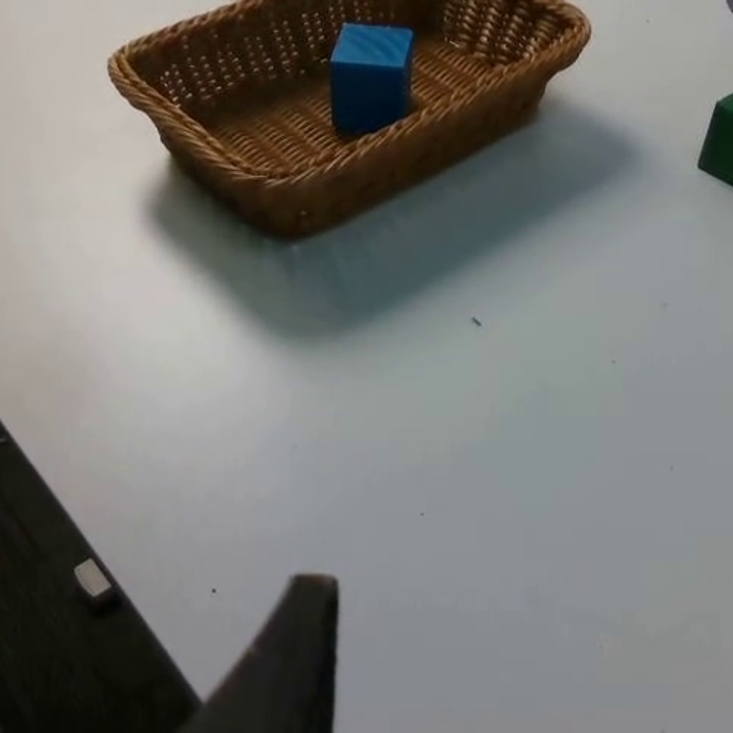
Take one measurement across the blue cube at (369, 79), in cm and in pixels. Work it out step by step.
Real size ≈ 5.3 cm
Edge pixels: (331, 77), (410, 82)
Size in pixels = √((410 − 331)² + (82 − 77)²) = 79 px
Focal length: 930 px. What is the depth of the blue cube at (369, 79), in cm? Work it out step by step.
Depth = focal length × real size / size in pixels = 930 × 5.3 / 79 = 62.4 cm
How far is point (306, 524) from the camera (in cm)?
45.2
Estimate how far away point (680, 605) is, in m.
0.43
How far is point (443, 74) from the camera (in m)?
0.71
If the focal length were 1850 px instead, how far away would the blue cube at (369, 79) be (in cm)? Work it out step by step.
Depth = focal length × real size / size in pixels = 1850 × 5.3 / 79 = 124.1 cm
